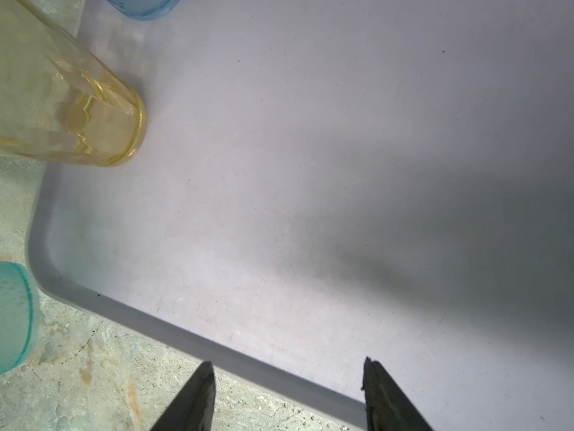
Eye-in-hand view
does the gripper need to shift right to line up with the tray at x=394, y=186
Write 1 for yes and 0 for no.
1
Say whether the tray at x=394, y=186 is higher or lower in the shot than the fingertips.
Higher.
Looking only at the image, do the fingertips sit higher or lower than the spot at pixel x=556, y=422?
Higher.
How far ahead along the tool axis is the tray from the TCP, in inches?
~3.7 in.
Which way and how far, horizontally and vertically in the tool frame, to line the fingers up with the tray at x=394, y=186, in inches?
Right by 2.6 in / up by 1.1 in.
